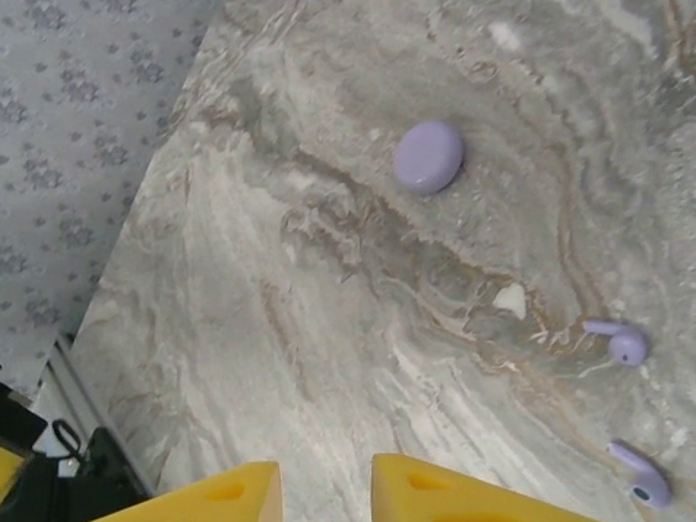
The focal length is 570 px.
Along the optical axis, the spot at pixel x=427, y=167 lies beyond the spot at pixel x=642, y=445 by 108 mm.
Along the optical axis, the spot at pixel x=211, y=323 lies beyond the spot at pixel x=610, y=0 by 181 mm.
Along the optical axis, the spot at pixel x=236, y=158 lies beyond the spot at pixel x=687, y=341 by 303 mm.
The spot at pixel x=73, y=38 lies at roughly 652 mm from the camera.
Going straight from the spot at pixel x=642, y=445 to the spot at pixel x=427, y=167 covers 199 mm.
